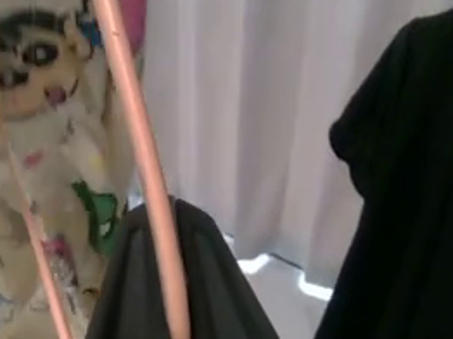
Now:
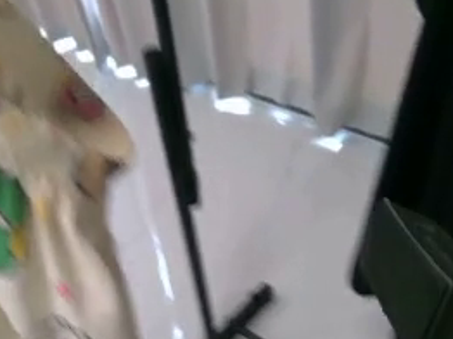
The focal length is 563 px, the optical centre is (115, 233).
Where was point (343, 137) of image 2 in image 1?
[265, 261]
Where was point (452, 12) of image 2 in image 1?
[400, 203]
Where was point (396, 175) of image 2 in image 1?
[338, 336]
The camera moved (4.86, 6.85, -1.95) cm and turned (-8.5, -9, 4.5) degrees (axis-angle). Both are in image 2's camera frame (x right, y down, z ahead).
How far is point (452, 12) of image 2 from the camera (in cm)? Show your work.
Same point in image 1: (400, 203)
Lens distortion: small
Corrected for the turn = (400, 203) rotated by (8.5, 9, -4.5) degrees = (523, 81)
Parallax in x = 523 - 452 = 71 px
Pixels from centre = 523 - 115 = 408 px
Depth = (focal length · move right - pixels from centre · move ahead) / parallax = (563 · 4.86 - 408 · (-1.95)) / 71 = (2736.18 - (-795.6)) / 71 = 3531.78 / 71 = 49.7 cm
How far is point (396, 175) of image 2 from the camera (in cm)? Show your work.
Same point in image 1: (338, 336)
Lens distortion: small
Corrected for the turn = (338, 336) rotated by (8.5, 9, -4.5) degrees = (449, 234)
Parallax in y = 234 - 175 = 59 px
Pixels from centre = 234 - 233 = 1 px
Depth = (focal length · move down - pixels from centre · move ahead) / parallax = (563 · 6.85 - 1 · (-1.95)) / 59 = (3856.55 - (-1.95)) / 59 = 3858.5 / 59 = 65.4 cm
